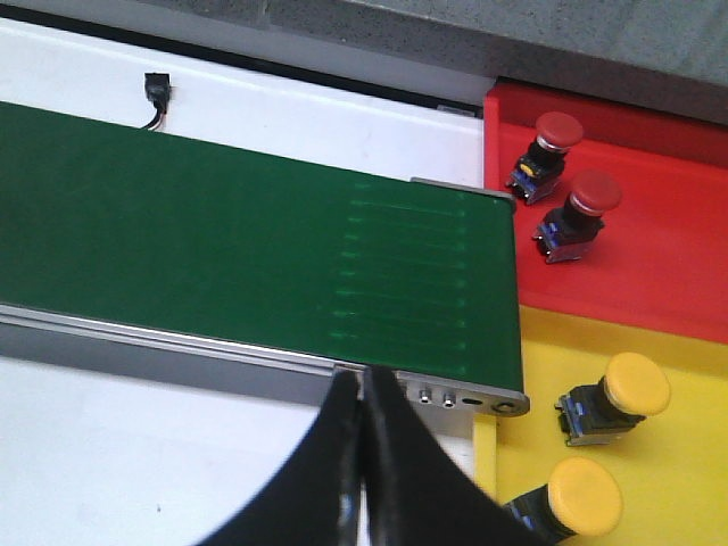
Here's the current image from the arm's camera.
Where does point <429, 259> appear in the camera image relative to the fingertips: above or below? Point <429, 259> appears above the fingertips in the camera image.
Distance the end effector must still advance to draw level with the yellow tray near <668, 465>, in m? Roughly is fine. Approx. 0.21 metres.
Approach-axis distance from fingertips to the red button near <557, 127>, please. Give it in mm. About 356 millimetres along the axis.
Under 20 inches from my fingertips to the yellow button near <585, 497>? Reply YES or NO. YES
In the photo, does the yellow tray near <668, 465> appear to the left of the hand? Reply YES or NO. NO
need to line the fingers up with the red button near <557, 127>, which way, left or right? Right, I think.
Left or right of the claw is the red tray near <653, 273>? Right, no doubt.
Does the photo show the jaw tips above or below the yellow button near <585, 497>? The jaw tips appear above the yellow button near <585, 497> in the photo.
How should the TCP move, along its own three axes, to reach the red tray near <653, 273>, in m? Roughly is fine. Shift 0.24 metres to the right, 0.10 metres down and 0.34 metres forward.
